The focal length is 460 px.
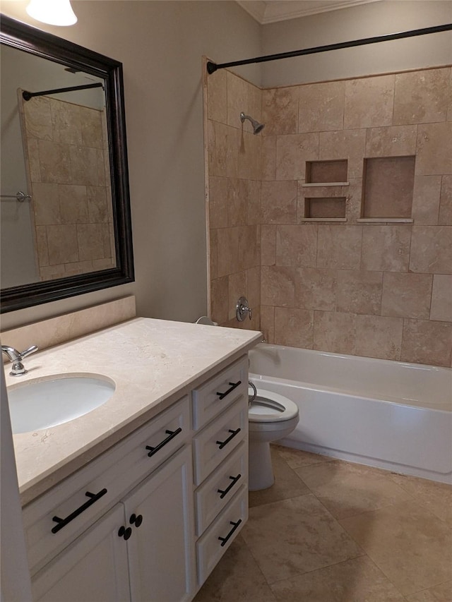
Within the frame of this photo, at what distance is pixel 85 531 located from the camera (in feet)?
3.31

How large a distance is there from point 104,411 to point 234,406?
65cm

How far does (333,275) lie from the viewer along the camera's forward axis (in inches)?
129

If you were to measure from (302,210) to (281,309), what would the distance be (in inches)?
29.9

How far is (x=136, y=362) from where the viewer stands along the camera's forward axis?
57.3 inches

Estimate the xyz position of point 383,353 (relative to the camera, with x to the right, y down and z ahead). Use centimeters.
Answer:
(111, 37, 322)

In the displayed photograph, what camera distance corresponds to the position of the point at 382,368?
10.2ft

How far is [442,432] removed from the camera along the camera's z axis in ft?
7.63

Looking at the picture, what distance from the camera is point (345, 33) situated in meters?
2.96

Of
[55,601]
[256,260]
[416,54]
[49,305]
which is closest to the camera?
[55,601]

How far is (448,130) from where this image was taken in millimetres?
2779

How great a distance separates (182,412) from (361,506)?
1340mm

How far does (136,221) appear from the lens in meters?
2.06

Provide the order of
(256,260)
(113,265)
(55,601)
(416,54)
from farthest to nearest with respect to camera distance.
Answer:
(256,260)
(416,54)
(113,265)
(55,601)

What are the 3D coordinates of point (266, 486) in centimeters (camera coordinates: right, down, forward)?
(21, 94, 232)

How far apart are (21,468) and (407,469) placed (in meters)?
2.16

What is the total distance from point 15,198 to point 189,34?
4.63ft

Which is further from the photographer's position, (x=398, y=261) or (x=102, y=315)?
(x=398, y=261)

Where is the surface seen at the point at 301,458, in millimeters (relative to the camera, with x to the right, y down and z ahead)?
(430, 900, 2613)

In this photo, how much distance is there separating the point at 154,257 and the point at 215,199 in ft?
2.28

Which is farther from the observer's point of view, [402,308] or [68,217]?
[402,308]

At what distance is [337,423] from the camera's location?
257 cm

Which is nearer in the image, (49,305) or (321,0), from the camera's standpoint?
(49,305)
